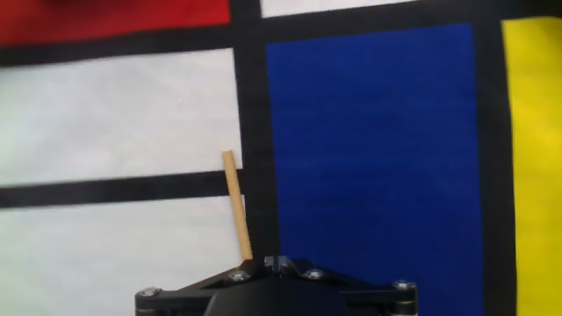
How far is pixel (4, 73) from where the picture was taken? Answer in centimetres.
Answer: 32.9cm.
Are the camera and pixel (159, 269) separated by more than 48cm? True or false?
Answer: False.
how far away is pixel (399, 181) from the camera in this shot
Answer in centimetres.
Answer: 31.8cm.
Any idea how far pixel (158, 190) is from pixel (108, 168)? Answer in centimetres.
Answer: 4.5cm.
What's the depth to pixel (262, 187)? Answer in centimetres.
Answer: 32.3cm.
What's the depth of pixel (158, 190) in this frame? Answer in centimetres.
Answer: 32.7cm.
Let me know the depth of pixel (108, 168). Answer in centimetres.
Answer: 32.9cm.
